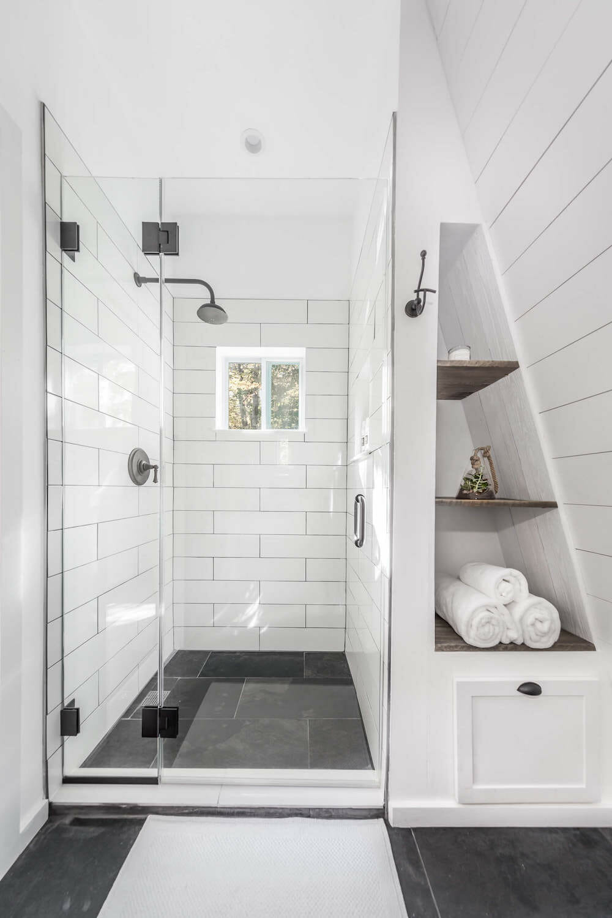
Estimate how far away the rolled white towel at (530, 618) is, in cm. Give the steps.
Endpoints: (528, 595), (550, 648)
True size: about 18.2 cm
Size in the image = sqrt((550 - 528)^2 + (648 - 595)^2) = 57 px
Focal length: about 460 px
Depth = focal length * true size / size in the image = 460 * 18.2 / 57 = 146.9 cm
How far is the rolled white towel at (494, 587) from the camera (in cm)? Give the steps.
Endpoints: (466, 564), (527, 597)
True size: about 22.4 cm
Size in the image = sqrt((527 - 466)^2 + (597 - 564)^2) = 69 px
Depth = focal length * true size / size in the image = 460 * 22.4 / 69 = 149.3 cm
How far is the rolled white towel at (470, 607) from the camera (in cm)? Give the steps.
Endpoints: (435, 590), (506, 633)
True size: about 26.4 cm
Size in the image = sqrt((506 - 435)^2 + (633 - 590)^2) = 83 px
Depth = focal length * true size / size in the image = 460 * 26.4 / 83 = 146.3 cm
